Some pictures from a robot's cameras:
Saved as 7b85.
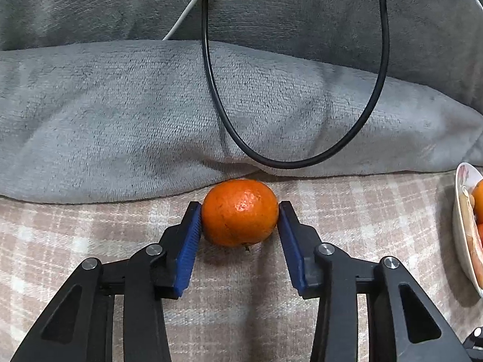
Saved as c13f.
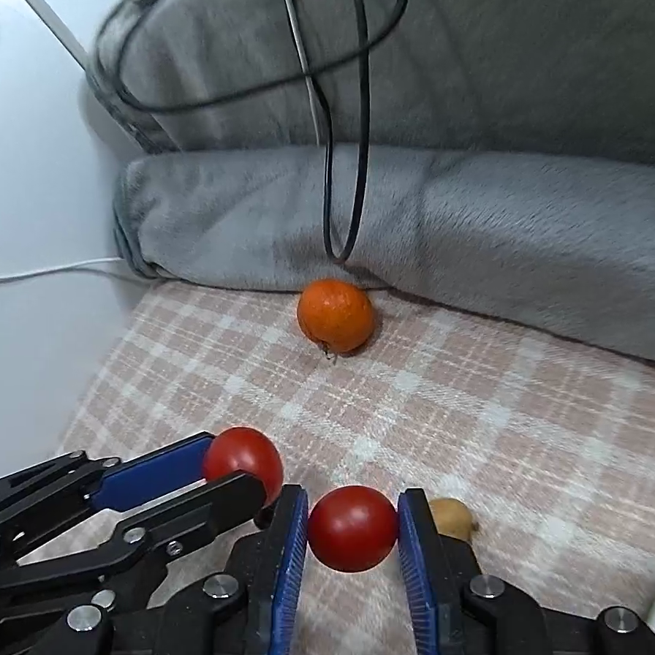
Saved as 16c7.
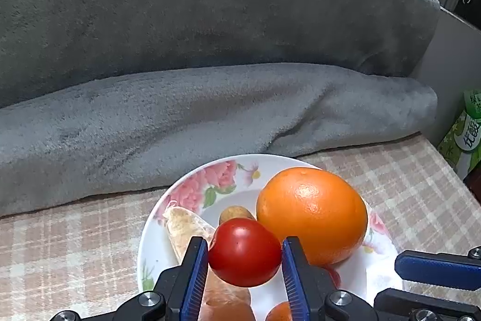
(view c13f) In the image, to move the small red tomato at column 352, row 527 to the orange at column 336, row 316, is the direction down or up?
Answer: up
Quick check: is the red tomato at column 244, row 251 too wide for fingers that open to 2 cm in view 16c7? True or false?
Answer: true
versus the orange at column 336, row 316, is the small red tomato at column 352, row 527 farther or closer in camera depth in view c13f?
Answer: closer
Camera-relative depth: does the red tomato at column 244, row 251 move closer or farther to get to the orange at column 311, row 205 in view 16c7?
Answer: farther
